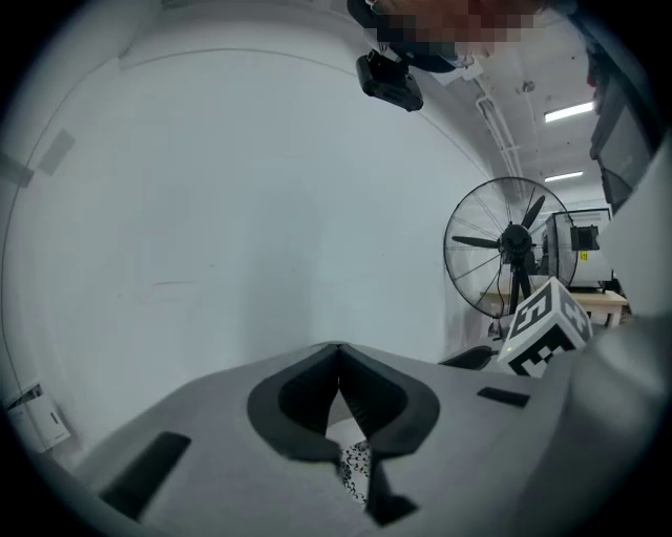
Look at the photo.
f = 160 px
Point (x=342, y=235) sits 54.9 cm from the camera.
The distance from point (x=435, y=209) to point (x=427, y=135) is 64.9 cm.
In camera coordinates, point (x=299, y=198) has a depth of 47.8 cm.
